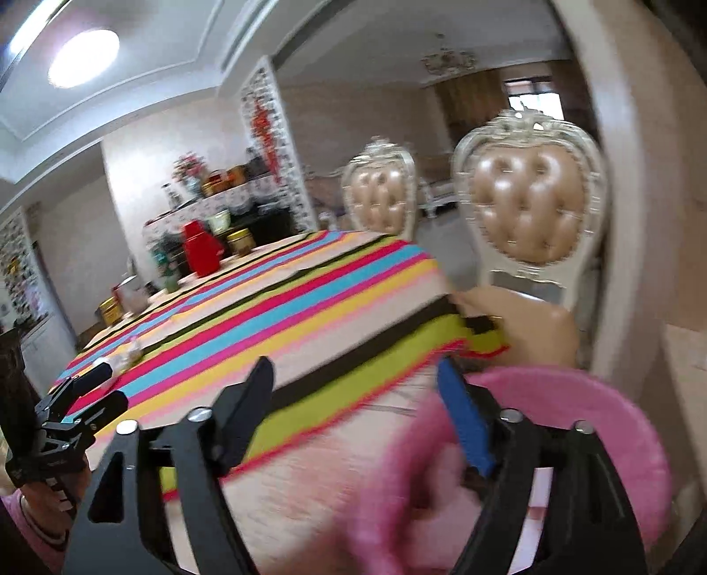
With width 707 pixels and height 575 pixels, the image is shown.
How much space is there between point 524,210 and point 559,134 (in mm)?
284

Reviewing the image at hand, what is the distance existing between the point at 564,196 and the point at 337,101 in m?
4.07

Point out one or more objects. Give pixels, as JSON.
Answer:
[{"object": "pink bin", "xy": [619, 424]}]

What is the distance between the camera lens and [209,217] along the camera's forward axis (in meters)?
2.49

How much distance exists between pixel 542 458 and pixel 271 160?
3.18 meters

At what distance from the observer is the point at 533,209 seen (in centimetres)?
66.7

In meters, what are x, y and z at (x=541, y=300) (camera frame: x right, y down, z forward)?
(0.602, 0.027, 0.738)

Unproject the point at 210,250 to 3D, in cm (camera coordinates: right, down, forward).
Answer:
(-61.2, -17.5, 102.3)

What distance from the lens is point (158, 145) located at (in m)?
2.18

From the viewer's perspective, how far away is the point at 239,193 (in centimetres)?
265.1

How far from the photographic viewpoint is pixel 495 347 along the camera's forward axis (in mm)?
497

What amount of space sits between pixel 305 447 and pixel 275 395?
9.3 cm

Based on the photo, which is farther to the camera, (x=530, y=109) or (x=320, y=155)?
(x=320, y=155)

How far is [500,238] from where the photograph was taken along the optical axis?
2.681 ft

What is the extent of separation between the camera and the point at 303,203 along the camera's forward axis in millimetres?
2653

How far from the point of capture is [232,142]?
2728 mm

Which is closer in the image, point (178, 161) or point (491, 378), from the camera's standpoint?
point (491, 378)

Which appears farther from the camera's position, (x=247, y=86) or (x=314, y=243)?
(x=247, y=86)
